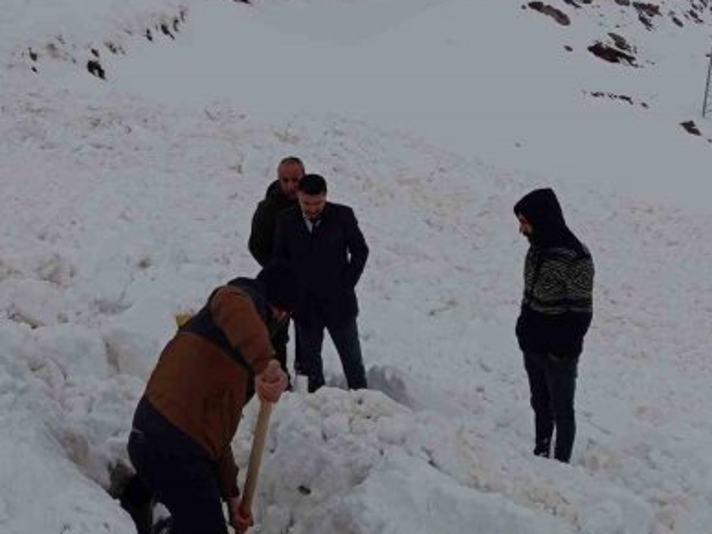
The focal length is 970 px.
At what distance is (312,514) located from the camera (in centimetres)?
530

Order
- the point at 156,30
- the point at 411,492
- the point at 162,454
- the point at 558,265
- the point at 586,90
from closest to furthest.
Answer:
the point at 162,454
the point at 411,492
the point at 558,265
the point at 156,30
the point at 586,90

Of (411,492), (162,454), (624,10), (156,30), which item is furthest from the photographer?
(624,10)

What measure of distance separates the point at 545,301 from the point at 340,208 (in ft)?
5.03

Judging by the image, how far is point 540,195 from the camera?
6.42m

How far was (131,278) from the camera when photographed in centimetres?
772

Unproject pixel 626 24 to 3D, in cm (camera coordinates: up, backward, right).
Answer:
(915, -3685, 1021)

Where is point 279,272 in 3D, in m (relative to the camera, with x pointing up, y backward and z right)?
(-0.03, -4.54, -0.36)

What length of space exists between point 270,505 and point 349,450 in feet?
1.82

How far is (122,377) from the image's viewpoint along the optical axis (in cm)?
607

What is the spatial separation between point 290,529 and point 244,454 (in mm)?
664

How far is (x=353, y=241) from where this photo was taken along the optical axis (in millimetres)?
6747

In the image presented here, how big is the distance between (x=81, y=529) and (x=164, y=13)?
1663 cm

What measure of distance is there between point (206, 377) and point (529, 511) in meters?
2.19

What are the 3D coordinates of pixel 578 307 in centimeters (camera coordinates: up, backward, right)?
(-27, -647, 148)

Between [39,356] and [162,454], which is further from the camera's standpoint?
[39,356]

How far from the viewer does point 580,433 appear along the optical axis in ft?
25.7

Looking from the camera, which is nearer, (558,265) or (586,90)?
(558,265)

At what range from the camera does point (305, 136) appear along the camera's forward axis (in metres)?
14.7

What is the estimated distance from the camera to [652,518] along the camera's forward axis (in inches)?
239

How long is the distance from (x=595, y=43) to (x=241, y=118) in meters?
21.3

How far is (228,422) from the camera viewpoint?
4.44 m

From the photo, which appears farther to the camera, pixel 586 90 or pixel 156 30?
pixel 586 90
